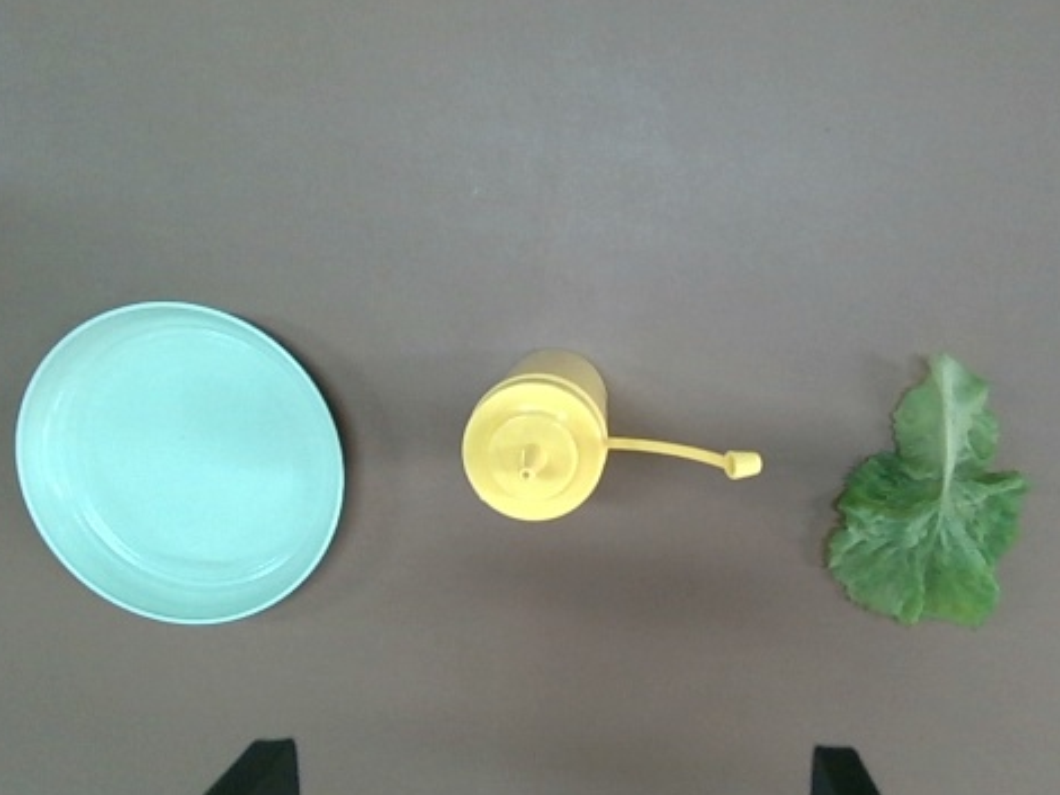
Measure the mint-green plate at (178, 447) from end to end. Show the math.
Actual size ≈ 19.8 cm
Edges: (60, 342), (298, 581)
Apparent size = sqrt((298 - 60)^2 + (581 - 342)^2) = 337 px
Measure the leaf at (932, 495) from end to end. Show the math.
Actual size ≈ 16.0 cm
Edges: (898, 618), (968, 372)
Apparent size = sqrt((968 - 898)^2 + (618 - 372)^2) = 256 px
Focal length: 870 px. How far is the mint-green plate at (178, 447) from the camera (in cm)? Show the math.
Distance = focal length * actual size / apparent size = 870 * 19.8 / 337 = 51.1 cm
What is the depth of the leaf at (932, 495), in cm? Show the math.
Distance = focal length * actual size / apparent size = 870 * 16.0 / 256 = 54.4 cm
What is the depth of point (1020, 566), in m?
0.55
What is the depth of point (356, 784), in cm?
58.9
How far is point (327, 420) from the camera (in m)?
0.52
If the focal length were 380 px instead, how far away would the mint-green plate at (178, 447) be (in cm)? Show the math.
Distance = focal length * actual size / apparent size = 380 * 19.8 / 337 = 22.3 cm
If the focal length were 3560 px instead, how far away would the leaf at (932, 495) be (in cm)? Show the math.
Distance = focal length * actual size / apparent size = 3560 * 16.0 / 256 = 222.5 cm
